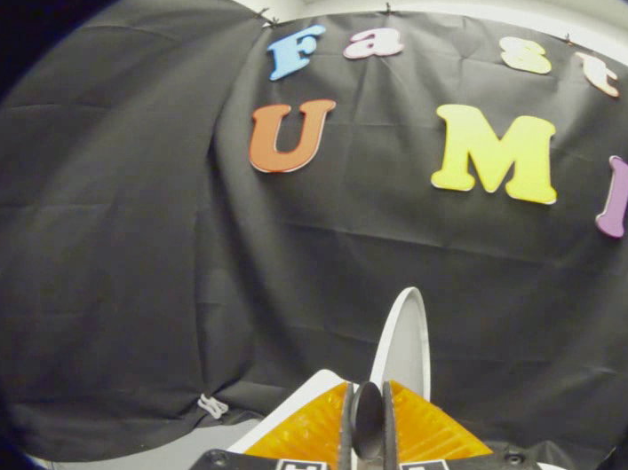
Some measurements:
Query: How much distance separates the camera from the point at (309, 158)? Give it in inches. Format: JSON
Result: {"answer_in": 39.1}
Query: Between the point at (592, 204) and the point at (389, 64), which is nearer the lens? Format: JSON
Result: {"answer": "point at (592, 204)"}
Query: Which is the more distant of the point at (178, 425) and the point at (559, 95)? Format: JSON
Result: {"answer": "point at (178, 425)"}
